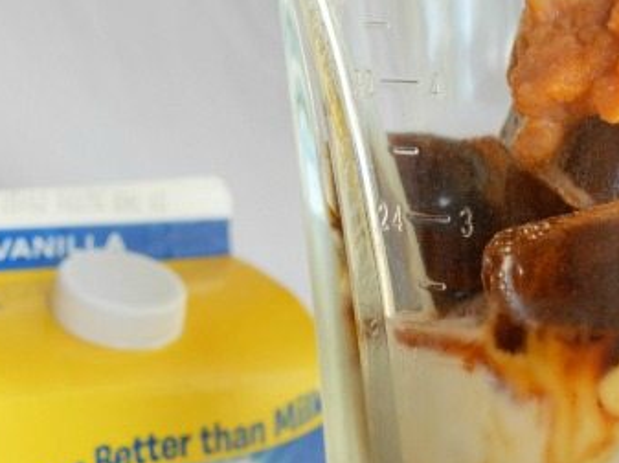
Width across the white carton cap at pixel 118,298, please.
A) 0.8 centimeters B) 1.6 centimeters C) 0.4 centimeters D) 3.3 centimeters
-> D
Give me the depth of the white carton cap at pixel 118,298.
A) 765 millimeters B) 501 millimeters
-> A
